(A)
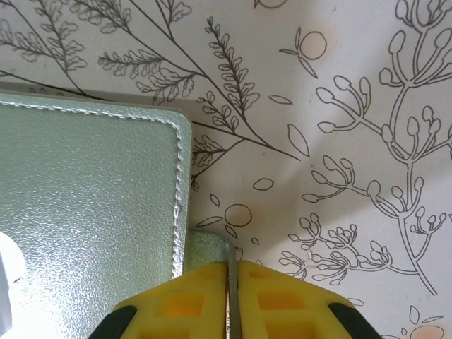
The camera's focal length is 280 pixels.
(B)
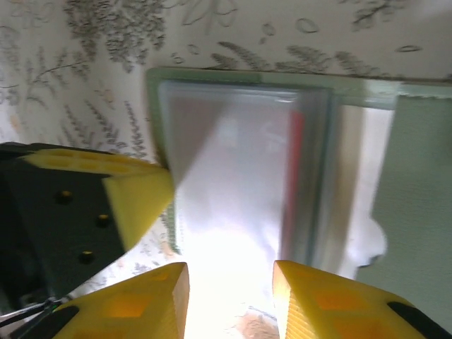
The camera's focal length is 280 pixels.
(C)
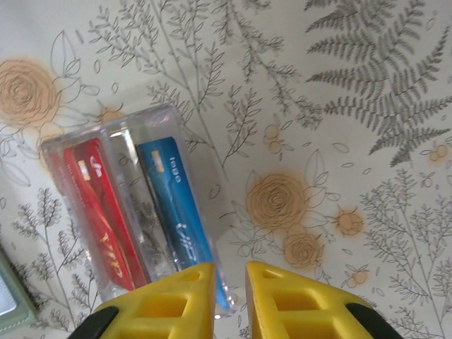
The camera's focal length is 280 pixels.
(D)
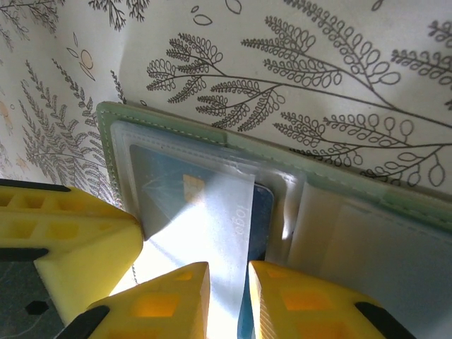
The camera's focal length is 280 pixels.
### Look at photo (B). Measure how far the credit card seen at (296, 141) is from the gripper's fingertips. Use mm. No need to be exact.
Around 50 millimeters to the credit card seen at (296, 141).

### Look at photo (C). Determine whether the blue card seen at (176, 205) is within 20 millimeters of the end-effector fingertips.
Nope

